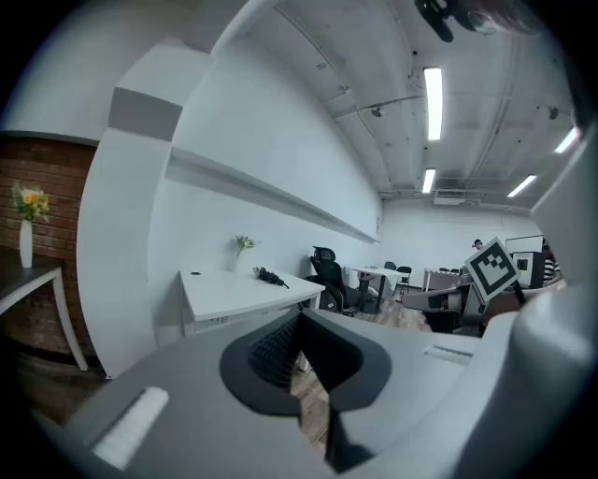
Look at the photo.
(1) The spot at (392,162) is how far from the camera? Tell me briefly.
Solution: The camera is separated from the spot at (392,162) by 2785 millimeters.
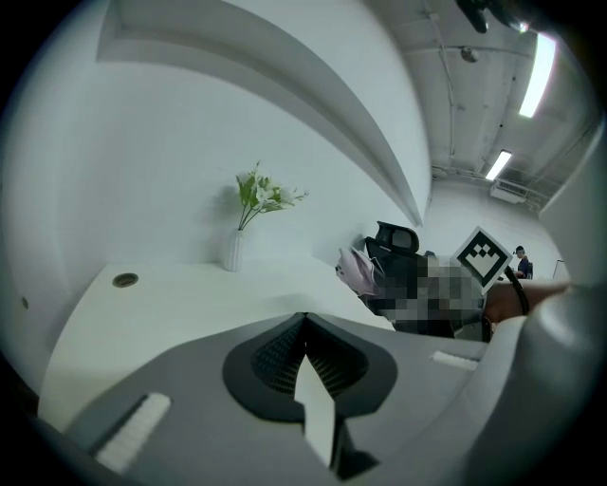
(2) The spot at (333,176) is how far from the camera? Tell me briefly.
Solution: The camera is separated from the spot at (333,176) by 657 millimeters.
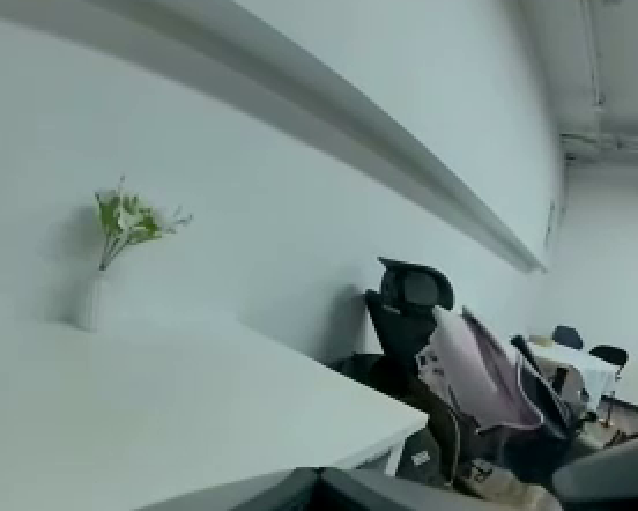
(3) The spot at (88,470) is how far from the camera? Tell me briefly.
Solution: The camera is separated from the spot at (88,470) by 251 millimeters.
